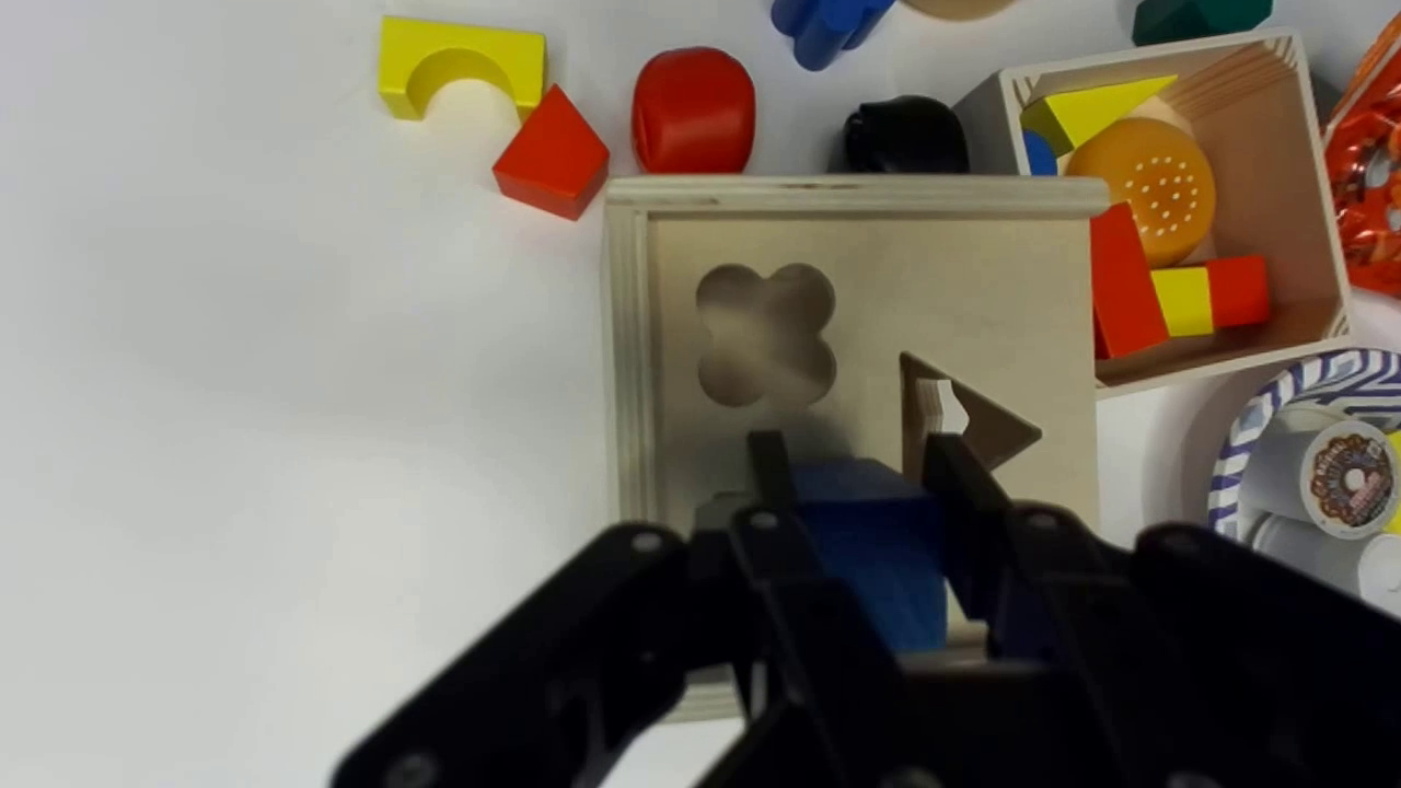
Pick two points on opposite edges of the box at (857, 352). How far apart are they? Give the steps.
Actual size ≈ 13.8 cm
Edge pixels: (607, 354), (1091, 352)
Size in the image = √((1091 − 607)² + (354 − 352)²) = 484 px
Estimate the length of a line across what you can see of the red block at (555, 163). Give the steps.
Actual size ≈ 4.0 cm
Edge pixels: (527, 203), (586, 122)
Size in the image = √((586 − 527)² + (203 − 122)²) = 100 px
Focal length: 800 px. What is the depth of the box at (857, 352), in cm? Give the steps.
Depth = focal length × actual size / size in the image = 800 × 13.8 / 484 = 22.8 cm
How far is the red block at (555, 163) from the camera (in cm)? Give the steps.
Depth = focal length × actual size / size in the image = 800 × 4.0 / 100 = 32.0 cm
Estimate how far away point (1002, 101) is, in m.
0.307
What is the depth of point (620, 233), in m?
0.205
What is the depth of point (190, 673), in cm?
31.4
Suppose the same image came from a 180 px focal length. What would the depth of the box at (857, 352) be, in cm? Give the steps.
Depth = focal length × actual size / size in the image = 180 × 13.8 / 484 = 5.1 cm
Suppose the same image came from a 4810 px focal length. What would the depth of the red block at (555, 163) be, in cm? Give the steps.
Depth = focal length × actual size / size in the image = 4810 × 4.0 / 100 = 192.4 cm
